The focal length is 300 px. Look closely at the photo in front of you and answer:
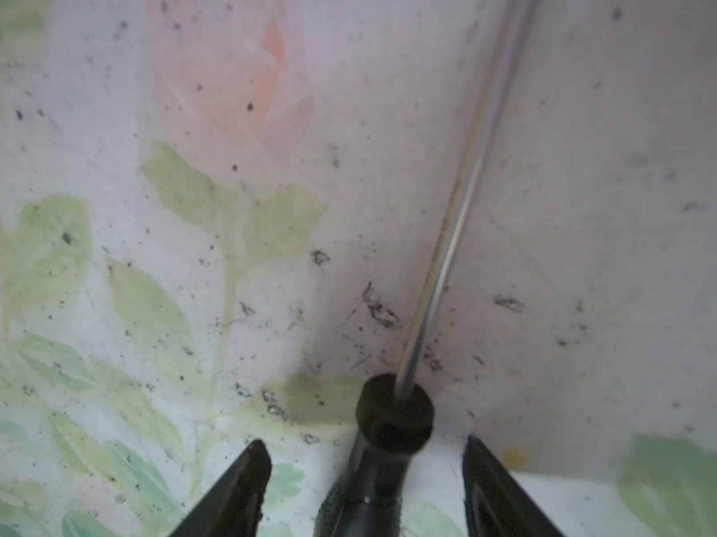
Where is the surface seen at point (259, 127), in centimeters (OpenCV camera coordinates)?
(-2.4, -3.2, 7.5)

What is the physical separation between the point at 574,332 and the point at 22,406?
215 millimetres

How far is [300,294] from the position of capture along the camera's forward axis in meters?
0.09

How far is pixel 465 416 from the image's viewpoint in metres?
0.09

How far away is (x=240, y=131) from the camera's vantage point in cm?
7.6

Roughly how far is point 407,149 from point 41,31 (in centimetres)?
9.5

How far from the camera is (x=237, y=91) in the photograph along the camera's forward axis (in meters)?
0.07

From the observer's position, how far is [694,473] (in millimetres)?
77

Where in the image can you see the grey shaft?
(454, 209)

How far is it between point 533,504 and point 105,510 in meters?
0.20

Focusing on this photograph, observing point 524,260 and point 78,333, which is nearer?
point 524,260

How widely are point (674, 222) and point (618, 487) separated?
0.07m

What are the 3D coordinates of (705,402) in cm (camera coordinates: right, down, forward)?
(8.6, 3.1, 7.1)

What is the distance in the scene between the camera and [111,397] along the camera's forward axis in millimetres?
119

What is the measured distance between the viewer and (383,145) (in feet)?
0.23

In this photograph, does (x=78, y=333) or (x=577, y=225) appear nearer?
(x=577, y=225)

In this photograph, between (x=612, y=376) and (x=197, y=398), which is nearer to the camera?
(x=612, y=376)

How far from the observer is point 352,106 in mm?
69
